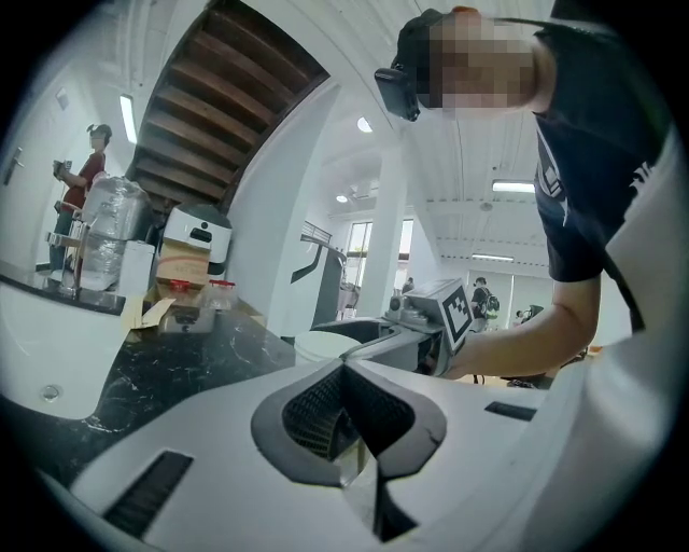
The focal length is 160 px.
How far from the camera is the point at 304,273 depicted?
47.72 inches

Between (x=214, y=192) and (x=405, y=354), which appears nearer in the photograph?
(x=405, y=354)

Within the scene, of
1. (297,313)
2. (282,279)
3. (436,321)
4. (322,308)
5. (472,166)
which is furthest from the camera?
(472,166)

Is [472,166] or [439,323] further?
[472,166]

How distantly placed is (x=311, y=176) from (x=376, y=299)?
1051 mm

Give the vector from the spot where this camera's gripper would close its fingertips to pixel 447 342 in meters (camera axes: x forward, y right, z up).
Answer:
(0.052, 0.110, -0.023)

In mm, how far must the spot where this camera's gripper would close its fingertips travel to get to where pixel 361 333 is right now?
110

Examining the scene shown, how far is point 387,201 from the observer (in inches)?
58.20

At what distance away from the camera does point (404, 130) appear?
1481 mm

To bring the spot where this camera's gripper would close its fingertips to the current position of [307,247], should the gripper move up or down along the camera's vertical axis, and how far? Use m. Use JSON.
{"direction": "up", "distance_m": 0.272}

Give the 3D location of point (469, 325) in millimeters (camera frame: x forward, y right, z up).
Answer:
(176, 162, -64)

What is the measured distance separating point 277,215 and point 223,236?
55.6 cm

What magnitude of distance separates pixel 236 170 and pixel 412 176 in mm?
2271

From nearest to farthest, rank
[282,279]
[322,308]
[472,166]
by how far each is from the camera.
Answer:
1. [282,279]
2. [322,308]
3. [472,166]

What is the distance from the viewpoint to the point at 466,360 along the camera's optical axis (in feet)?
0.575

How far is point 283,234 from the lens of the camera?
0.817 meters

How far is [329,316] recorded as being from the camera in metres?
1.457

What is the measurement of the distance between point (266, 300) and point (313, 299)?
52.2cm

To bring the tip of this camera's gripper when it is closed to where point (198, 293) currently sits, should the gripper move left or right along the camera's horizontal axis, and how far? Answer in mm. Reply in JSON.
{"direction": "left", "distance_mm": 868}

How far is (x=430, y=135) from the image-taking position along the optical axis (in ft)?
4.736

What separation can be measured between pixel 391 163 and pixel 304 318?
177.1 centimetres

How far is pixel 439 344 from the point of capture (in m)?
0.162

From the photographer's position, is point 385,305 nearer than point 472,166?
Yes

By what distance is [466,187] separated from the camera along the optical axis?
2.043m

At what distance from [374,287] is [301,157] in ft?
3.720

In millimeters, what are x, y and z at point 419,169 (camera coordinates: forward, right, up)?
(2060, 1113, 1585)

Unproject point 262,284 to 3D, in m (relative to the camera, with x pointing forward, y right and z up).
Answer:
(0.853, -0.460, -0.045)
